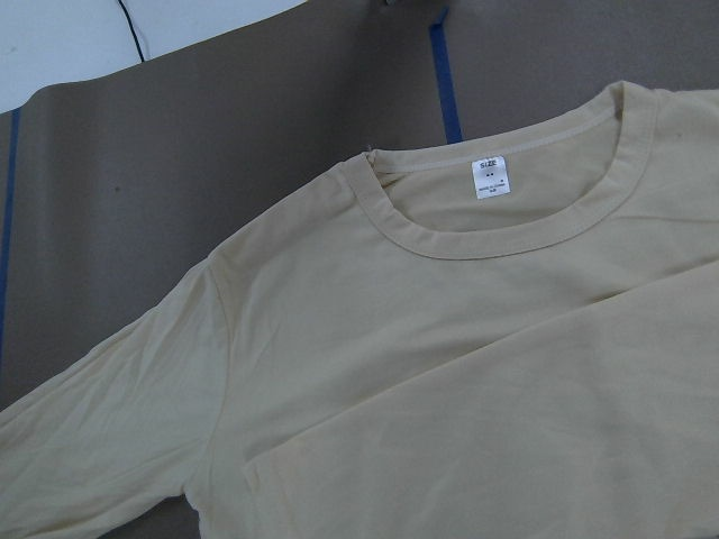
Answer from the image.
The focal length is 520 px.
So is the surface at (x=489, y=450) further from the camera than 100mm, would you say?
Yes
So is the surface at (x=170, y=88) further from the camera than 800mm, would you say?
No
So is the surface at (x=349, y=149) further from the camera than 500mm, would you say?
No
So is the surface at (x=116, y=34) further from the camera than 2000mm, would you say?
No
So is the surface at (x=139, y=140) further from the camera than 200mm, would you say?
Yes
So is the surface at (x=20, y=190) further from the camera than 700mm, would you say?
No
